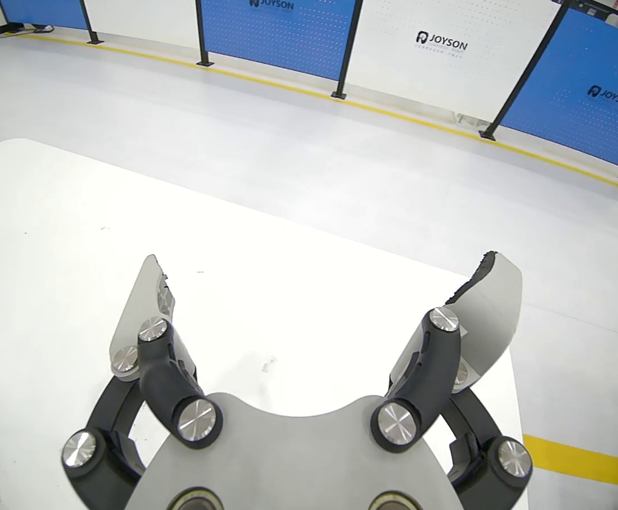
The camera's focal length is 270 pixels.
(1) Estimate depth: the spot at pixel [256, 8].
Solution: 200.5 centimeters or so.
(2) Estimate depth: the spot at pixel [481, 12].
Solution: 167.4 centimeters or so.
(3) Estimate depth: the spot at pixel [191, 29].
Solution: 227.2 centimeters or so.
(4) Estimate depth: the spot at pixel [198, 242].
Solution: 40.5 centimeters or so.
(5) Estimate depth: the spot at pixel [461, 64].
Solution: 191.5 centimeters or so.
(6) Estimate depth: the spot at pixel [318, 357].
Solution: 32.8 centimeters or so.
